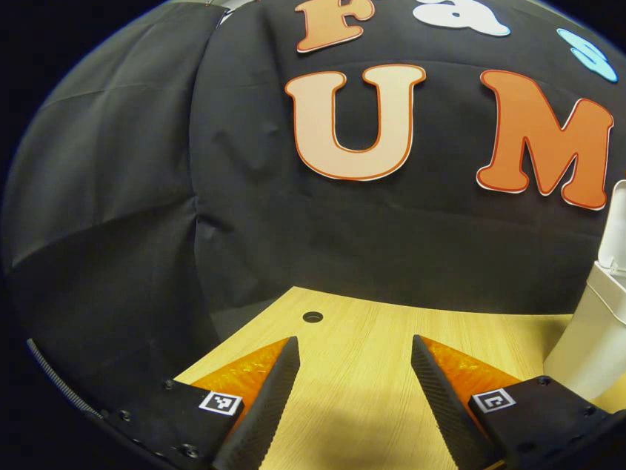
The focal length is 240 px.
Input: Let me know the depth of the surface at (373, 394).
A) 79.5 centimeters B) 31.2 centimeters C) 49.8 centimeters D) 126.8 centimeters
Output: B
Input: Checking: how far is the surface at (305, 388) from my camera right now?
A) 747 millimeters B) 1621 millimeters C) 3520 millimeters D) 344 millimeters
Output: D
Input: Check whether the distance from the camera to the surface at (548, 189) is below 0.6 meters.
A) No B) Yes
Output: B
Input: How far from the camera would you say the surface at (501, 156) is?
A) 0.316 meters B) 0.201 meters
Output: A
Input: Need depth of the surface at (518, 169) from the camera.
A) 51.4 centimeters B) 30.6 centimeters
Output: B
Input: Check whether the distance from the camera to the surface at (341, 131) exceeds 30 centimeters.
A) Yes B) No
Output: A
